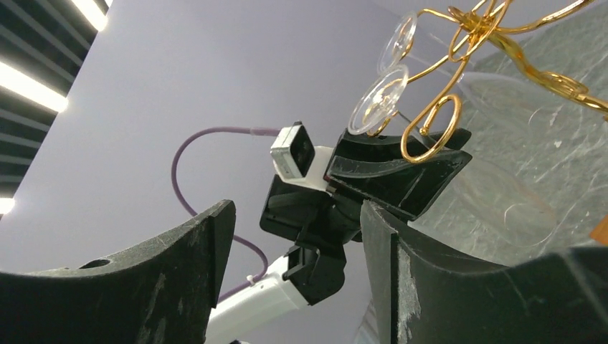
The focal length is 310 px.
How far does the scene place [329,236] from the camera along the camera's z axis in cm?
38.1

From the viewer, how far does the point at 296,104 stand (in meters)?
0.768

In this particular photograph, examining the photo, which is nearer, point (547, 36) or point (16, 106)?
point (547, 36)

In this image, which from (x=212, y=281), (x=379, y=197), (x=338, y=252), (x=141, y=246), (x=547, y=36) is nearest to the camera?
(x=141, y=246)

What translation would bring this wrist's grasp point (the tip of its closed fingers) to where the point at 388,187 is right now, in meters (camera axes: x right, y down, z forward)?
(0.079, -0.003, 0.142)

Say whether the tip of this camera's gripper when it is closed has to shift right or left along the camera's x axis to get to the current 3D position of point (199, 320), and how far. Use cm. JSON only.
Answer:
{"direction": "left", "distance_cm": 3.1}

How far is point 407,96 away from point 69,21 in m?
2.519

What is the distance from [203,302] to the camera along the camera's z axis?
107 millimetres

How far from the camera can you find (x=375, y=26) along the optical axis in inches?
31.77

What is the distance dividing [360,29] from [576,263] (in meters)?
0.857

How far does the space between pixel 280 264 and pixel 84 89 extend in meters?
0.601

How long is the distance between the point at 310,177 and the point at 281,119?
0.469 metres

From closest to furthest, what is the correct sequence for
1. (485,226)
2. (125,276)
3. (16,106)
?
1. (125,276)
2. (485,226)
3. (16,106)

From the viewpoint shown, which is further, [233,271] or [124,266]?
[233,271]

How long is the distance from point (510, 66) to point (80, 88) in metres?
0.951

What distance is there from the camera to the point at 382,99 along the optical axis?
274 millimetres

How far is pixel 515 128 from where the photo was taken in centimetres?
59.4

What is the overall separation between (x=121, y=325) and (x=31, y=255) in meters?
0.825

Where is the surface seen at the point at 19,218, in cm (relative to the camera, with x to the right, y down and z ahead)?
(-61.3, 10.0, 64.8)

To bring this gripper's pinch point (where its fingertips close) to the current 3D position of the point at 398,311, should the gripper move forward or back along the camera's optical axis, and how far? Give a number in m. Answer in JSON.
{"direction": "back", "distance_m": 0.060}

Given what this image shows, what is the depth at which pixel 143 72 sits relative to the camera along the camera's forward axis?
69.7 centimetres

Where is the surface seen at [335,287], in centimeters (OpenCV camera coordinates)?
(3.2, 14.6, 39.0)

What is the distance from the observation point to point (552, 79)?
264 mm

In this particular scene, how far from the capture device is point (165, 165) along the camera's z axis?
2.324 ft

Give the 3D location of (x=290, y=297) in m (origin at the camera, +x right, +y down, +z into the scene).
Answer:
(-0.024, 0.160, 0.393)

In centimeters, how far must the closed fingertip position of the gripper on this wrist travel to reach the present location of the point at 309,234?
24.0

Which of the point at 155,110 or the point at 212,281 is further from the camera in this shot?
the point at 155,110
